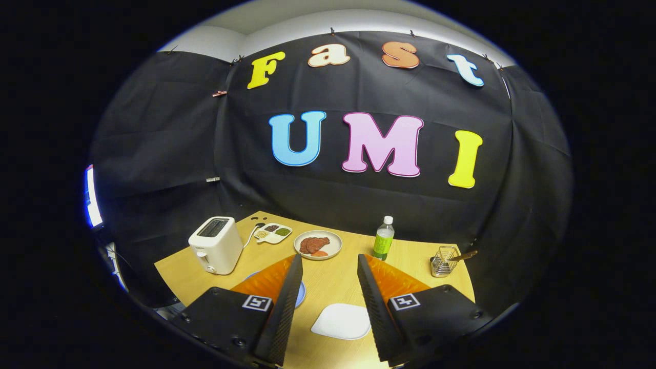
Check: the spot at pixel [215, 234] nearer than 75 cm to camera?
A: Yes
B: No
A

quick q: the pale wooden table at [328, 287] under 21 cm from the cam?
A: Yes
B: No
B

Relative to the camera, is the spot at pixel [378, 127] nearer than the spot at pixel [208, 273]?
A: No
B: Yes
A

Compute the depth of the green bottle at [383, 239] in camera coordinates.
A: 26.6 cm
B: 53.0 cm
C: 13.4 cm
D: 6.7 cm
B

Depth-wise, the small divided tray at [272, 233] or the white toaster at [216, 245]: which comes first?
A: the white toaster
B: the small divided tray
A

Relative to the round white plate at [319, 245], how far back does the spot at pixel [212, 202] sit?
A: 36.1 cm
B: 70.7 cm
A

